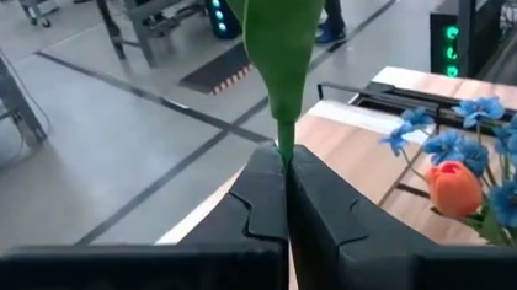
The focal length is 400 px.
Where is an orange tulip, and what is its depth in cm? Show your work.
Position in the image: (454, 186)
Opposite edges: (448, 162), (461, 216)
Size in pixels = √((461 - 448)² + (216 - 162)²) = 56 px
Physical size ≈ 4.0 cm
Distance = focal length × physical size / size in pixels = 400 × 4.0 / 56 = 28.6 cm
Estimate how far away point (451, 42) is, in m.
2.08
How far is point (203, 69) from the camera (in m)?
3.34
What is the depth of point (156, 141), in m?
2.58
